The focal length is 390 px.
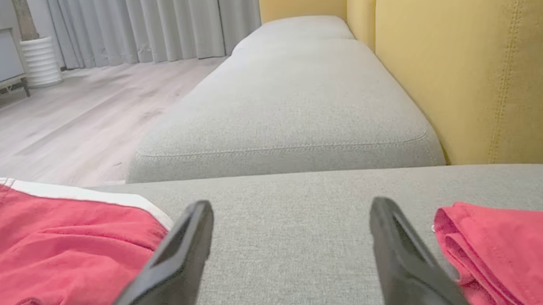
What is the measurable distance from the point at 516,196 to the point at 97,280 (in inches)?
14.57

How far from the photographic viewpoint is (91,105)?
8.302 ft

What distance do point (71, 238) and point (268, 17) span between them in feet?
9.406

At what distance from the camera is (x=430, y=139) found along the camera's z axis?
2.138 ft

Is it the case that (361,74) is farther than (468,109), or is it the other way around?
(361,74)

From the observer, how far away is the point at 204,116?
76.7 centimetres

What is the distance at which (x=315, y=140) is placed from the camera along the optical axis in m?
0.651

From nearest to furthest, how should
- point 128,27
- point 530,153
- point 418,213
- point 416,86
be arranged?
point 418,213 → point 530,153 → point 416,86 → point 128,27

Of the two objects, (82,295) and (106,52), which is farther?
(106,52)

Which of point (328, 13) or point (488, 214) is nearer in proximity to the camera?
point (488, 214)

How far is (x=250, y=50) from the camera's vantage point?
148.7 centimetres

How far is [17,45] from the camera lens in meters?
2.921

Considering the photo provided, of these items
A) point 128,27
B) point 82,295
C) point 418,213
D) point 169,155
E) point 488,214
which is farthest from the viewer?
point 128,27

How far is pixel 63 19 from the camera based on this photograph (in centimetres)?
391.3

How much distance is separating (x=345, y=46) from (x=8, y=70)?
2541mm

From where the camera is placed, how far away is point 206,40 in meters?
3.868

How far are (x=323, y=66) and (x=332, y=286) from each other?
85.6cm

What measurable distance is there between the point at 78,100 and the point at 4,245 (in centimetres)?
270.4

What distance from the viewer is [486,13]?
53.7 centimetres

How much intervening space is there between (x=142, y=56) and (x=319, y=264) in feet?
13.302

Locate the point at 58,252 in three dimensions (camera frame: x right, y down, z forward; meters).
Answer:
(-0.138, 0.065, 0.252)

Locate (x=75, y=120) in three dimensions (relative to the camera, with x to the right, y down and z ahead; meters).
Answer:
(-1.096, -0.179, 2.234)

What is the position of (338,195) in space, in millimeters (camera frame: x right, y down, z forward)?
(68, 44, 397)
